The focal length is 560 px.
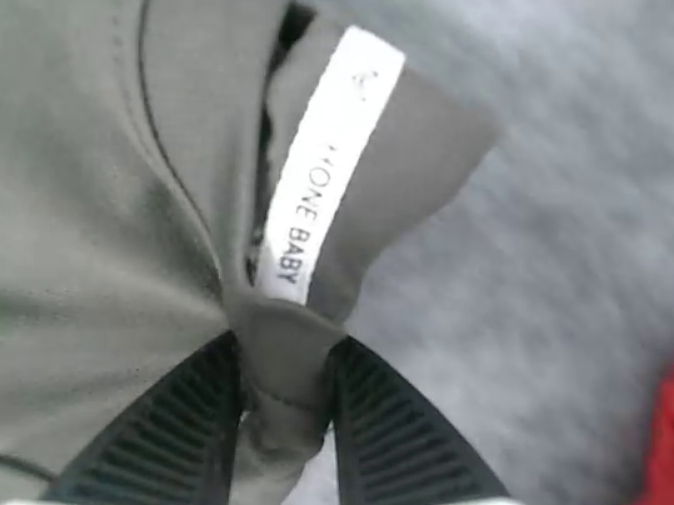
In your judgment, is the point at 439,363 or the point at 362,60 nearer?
the point at 362,60

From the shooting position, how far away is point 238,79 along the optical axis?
103 mm

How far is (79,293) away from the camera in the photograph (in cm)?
11.4

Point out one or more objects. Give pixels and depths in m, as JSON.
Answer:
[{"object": "white neck label", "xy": [313, 161], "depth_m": 0.106}]

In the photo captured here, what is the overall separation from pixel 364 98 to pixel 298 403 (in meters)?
0.064

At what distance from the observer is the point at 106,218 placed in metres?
0.110

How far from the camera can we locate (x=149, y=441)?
0.293 ft

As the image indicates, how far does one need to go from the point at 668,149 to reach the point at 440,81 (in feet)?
0.161

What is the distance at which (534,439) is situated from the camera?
0.456ft

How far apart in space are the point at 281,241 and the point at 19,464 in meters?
0.081

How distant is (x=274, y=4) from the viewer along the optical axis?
101mm

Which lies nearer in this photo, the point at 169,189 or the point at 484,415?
the point at 169,189

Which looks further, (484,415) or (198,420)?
(484,415)

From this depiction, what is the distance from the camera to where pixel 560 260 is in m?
0.123

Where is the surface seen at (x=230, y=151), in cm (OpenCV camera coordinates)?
(-2.0, -1.9, 10.6)

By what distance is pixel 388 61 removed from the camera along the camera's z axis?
105 mm

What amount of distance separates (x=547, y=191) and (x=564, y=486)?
7.8cm

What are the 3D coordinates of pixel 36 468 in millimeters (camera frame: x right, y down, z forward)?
(-68, 49, 128)
